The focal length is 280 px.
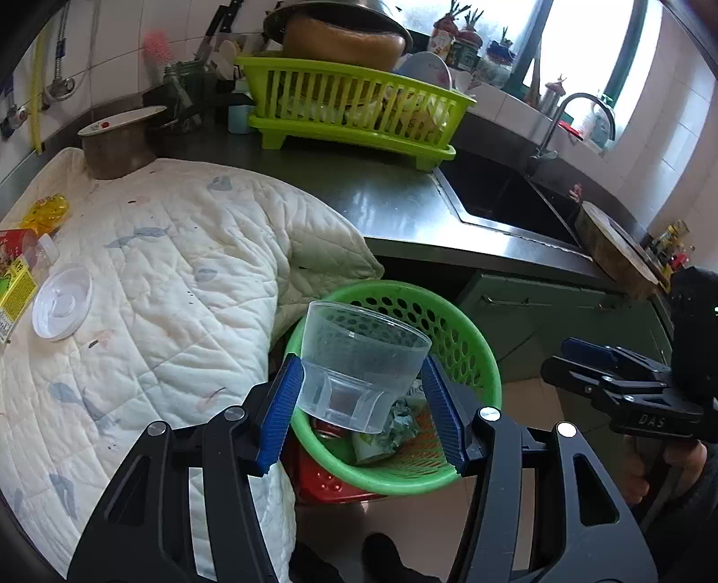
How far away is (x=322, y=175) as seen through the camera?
1.340ft

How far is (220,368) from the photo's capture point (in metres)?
0.19

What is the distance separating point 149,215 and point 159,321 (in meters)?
0.17

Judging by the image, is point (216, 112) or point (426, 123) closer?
point (426, 123)

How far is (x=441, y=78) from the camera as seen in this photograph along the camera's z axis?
448mm

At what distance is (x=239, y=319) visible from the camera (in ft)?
0.72

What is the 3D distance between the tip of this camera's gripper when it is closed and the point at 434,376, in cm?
4.0

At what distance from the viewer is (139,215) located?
261 millimetres

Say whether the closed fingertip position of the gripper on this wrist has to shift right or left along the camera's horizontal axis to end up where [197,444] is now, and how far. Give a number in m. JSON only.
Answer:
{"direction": "left", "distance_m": 0.049}

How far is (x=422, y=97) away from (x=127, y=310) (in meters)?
0.51

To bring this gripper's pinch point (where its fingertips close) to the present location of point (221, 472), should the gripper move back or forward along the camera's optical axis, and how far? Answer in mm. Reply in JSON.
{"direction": "back", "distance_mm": 81}

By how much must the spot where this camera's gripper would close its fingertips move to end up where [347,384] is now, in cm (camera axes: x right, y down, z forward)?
(-0.8, 1.6, 1.1)

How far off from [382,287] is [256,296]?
0.599 ft

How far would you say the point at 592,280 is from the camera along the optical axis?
0.47 m

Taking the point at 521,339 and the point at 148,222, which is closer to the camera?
the point at 148,222

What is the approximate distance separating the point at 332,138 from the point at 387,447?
533 mm

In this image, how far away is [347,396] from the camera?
141mm

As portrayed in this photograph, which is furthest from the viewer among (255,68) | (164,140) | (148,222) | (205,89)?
(205,89)

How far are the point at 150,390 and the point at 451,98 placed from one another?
1.808 feet

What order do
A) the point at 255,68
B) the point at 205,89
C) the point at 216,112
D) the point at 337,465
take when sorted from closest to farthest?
1. the point at 337,465
2. the point at 255,68
3. the point at 205,89
4. the point at 216,112

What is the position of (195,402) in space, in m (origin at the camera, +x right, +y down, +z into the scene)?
(-0.122, 0.083, 0.164)

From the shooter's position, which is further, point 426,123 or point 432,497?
point 432,497

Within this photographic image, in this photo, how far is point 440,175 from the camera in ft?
1.70

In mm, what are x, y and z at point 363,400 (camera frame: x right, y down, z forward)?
(1, 59, 141)

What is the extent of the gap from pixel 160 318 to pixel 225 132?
0.47m

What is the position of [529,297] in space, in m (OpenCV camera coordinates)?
(0.345, 0.016, 0.494)

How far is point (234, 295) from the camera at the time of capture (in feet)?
0.75
